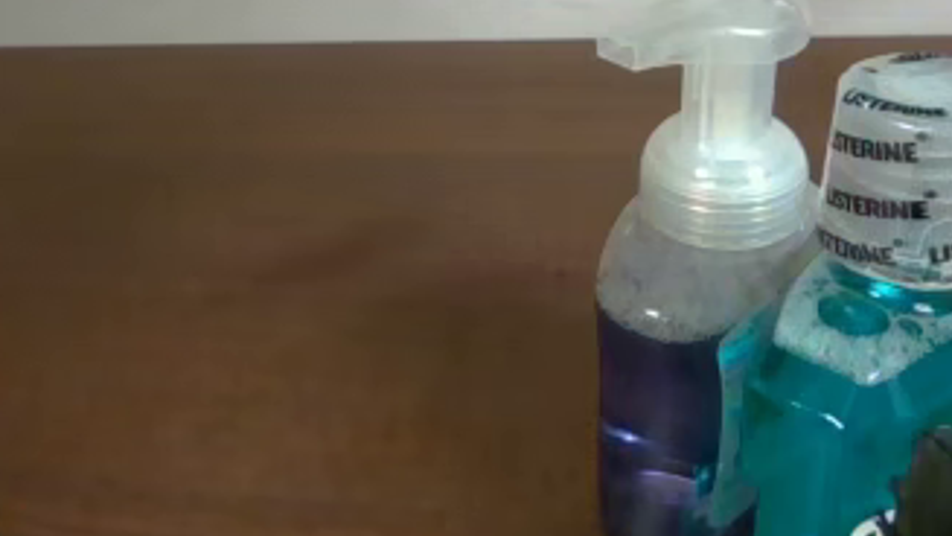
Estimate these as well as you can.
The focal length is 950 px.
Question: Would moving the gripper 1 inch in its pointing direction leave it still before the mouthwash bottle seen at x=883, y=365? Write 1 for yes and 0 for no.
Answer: 1

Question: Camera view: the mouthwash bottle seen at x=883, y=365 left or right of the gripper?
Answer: Right

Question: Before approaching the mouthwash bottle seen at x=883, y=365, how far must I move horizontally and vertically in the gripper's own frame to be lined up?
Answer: Right by 3.0 inches and down by 1.3 inches

